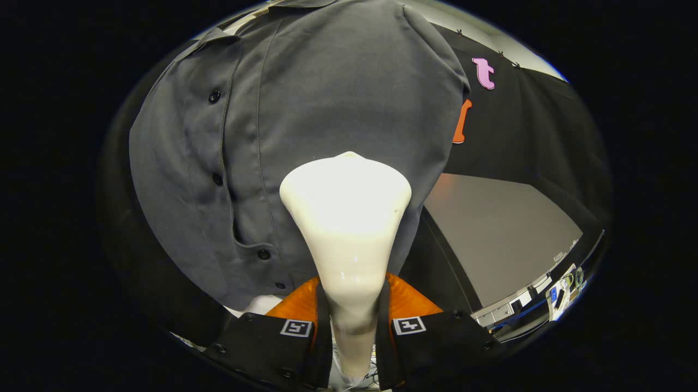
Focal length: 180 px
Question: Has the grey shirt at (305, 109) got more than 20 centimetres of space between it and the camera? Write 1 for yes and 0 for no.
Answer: 0

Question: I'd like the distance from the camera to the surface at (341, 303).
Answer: 9.8 centimetres.

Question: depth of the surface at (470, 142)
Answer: 79.9 centimetres.

